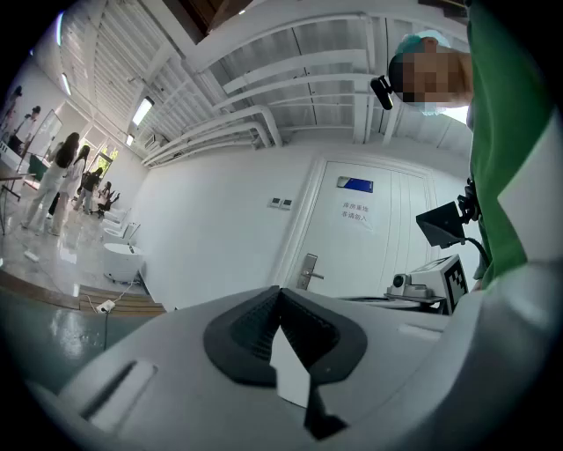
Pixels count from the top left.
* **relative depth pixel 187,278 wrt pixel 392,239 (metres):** 0.44
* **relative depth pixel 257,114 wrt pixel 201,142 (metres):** -0.61
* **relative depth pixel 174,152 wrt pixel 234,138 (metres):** 0.73
